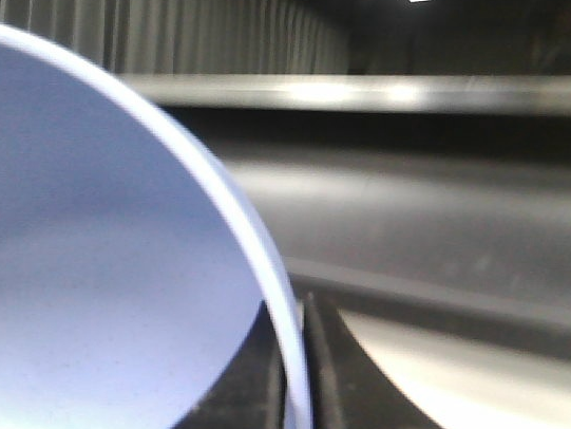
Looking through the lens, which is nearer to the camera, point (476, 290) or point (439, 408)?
point (476, 290)

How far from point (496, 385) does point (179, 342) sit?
0.250 meters

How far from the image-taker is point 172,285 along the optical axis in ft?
0.470

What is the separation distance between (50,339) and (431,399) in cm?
26.5

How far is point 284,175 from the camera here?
364mm

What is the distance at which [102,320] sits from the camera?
15.0 cm

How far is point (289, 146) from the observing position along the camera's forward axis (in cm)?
37.0

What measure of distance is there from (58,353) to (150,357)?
2.7 centimetres

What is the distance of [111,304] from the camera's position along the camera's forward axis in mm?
149

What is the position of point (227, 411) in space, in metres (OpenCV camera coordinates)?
(-0.008, 0.027, 0.073)

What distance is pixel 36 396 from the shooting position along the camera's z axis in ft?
0.502

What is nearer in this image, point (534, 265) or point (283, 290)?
point (283, 290)

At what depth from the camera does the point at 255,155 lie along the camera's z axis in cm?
38.0

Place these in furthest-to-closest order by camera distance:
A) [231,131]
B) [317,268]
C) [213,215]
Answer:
[231,131], [317,268], [213,215]

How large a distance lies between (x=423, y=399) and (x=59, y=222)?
0.917ft

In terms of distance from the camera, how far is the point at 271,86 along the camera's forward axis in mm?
342

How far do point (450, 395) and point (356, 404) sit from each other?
0.295 m

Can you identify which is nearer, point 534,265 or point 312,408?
point 312,408

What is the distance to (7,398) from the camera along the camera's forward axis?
0.153m

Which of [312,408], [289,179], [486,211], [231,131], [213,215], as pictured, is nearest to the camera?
[312,408]

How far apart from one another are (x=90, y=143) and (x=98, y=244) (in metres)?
0.031

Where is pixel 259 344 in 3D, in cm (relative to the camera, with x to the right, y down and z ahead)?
(-0.5, 2.3, 9.2)

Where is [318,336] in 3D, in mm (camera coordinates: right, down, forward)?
(6, 22, 94)
